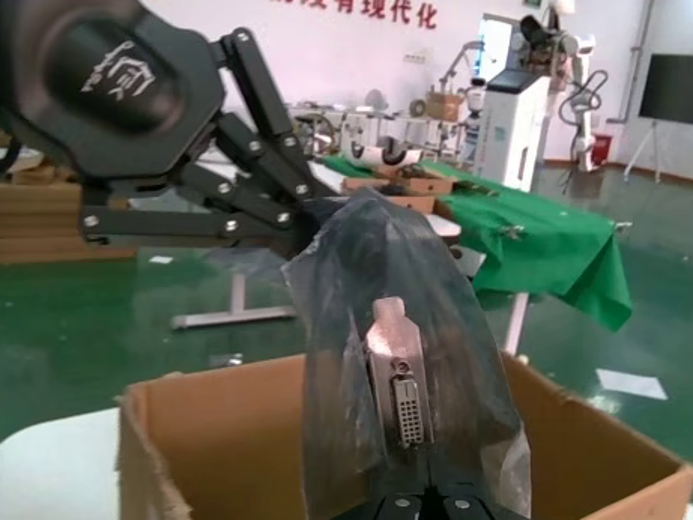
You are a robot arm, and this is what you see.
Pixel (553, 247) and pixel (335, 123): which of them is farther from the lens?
Pixel (335, 123)

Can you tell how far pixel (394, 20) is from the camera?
About 6.91 m

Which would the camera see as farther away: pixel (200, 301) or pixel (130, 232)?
Pixel (200, 301)

